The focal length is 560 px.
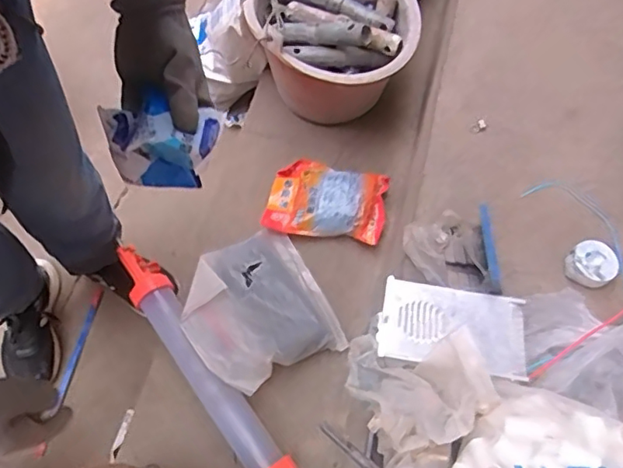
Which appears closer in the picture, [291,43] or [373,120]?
[291,43]

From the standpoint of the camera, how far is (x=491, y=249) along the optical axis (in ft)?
2.242

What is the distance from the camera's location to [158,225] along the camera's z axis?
1134 millimetres

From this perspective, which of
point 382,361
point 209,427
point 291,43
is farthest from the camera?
point 291,43

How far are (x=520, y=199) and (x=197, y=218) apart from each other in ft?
1.959

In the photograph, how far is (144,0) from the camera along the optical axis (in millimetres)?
504

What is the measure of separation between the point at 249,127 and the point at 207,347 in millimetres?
472

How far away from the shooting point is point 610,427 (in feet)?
1.785

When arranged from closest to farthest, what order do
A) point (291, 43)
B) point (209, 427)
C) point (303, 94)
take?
point (209, 427)
point (291, 43)
point (303, 94)

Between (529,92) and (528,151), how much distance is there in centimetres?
13.0

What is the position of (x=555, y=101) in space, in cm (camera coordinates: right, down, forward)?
(37.0, -20.1, 85.3)

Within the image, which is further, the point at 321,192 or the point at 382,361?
the point at 321,192

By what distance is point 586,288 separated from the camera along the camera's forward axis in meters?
0.706

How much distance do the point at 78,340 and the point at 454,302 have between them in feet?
2.445

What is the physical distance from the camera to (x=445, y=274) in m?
0.713

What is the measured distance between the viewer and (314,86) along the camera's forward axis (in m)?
1.130

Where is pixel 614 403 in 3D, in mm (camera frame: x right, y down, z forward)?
(334, 187, 618)

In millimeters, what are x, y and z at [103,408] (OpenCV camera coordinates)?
(-381, 319, 1027)

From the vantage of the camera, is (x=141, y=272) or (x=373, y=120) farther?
(x=373, y=120)

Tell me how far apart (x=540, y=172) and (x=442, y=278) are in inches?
8.64

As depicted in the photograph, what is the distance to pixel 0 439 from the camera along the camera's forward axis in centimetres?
47.4

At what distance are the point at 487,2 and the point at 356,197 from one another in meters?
0.422

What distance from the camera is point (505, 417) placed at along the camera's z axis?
574 mm
